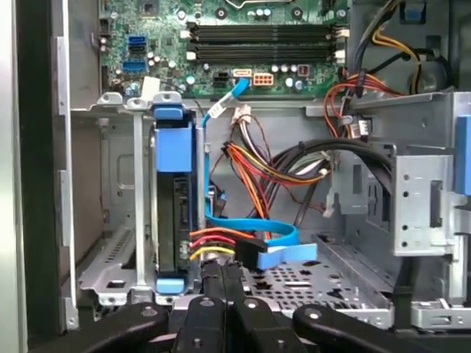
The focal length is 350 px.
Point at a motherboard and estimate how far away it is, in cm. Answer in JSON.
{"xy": [208, 6], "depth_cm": 35.0}
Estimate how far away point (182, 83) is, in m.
0.353
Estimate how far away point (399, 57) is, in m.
0.357
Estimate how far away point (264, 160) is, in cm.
33.4
